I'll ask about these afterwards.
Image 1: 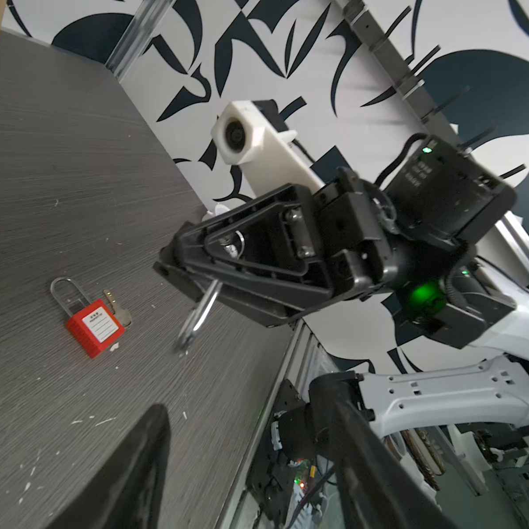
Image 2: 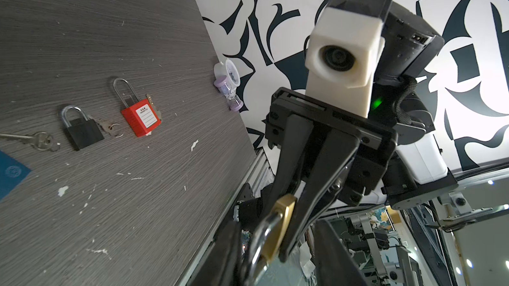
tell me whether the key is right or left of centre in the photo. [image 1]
left
